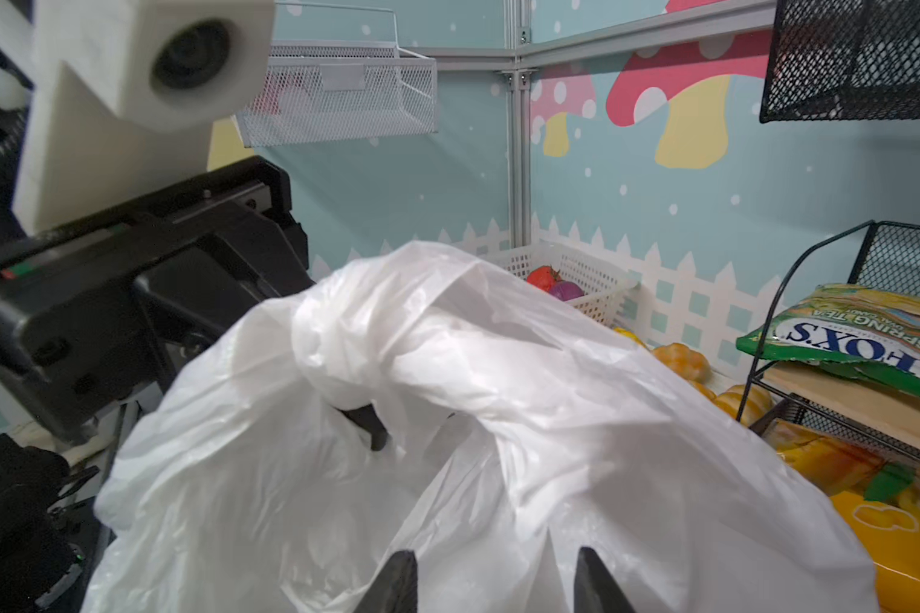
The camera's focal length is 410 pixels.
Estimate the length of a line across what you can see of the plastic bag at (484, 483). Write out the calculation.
True span ≈ 17.2 cm
Edges: (106, 483), (807, 483)
Span in pixels = 807 - 106 = 701 px
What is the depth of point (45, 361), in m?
0.105
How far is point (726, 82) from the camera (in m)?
0.497
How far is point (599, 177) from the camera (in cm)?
69.5
